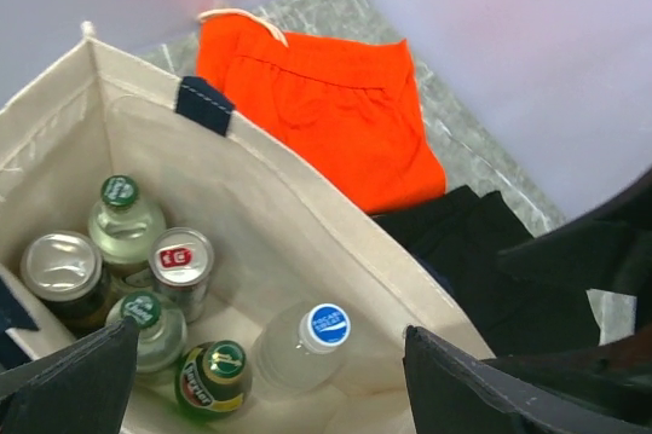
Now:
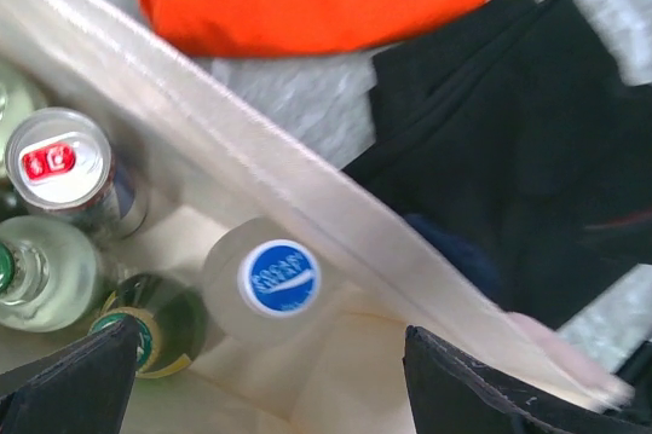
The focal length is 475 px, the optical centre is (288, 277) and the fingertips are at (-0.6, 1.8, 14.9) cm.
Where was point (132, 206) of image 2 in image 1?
[203, 300]
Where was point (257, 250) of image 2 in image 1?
[313, 309]
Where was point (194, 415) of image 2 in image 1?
out of view
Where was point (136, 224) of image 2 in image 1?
[196, 316]
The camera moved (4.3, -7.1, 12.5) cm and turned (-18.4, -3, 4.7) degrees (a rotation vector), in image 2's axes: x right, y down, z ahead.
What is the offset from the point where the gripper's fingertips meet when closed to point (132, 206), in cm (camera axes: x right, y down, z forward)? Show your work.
Same point in image 1: (203, 300)
Lens distortion: small
Corrected for the turn = (203, 300) rotated by (18.4, 3, -4.7) degrees = (222, 151)
Parallax in x = 222 - 132 = 90 px
Pixels from centre = 222 - 288 = -66 px
Depth = (focal length × move right - pixels from centre × move ahead) / parallax = (475 × 4.3 - (-66) × 12.5) / 90 = (2042.5 - (-825)) / 90 = 2867.5 / 90 = 31.9 cm
Right of the camera = (x - centre x) × depth / focal length = (132 - 288) × 31.9 / 475 = -10.5 cm
Down from the camera = (y - centre y) × depth / focal length = (206 - 277) × 31.9 / 475 = -4.8 cm
From the fingertips = (right, down, depth) - fingertips = (-10.5, -4.8, 31.9) - (-0.6, 1.8, 14.9) = (-9.9, -6.6, 17.0) cm
Between the fingers? no
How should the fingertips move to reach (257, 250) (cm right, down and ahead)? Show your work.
Same point in image 1: (313, 309)
Lens distortion: small
Corrected for the turn = (313, 309) rotated by (18.4, 3, -4.7) degrees = (336, 150)
Parallax in y = 150 - 250 = -100 px
Pixels from centre = 150 - 277 = -127 px
Depth = (focal length × move down - pixels from centre × move ahead) / parallax = (475 × (-7.1) - (-127) × 12.5) / (-100) = (-3372.5 - (-1587.5)) / (-100) = -1785 / (-100) = 17.9 cm
Right of the camera = (x - centre x) × depth / focal length = (257 - 288) × 17.9 / 475 = -1.2 cm
Down from the camera = (y - centre y) × depth / focal length = (250 - 277) × 17.9 / 475 = -1.0 cm
From the fingertips = (right, down, depth) - fingertips = (-1.2, -1.0, 17.9) - (-0.6, 1.8, 14.9) = (-0.6, -2.8, 3.0) cm
Between the fingers? no
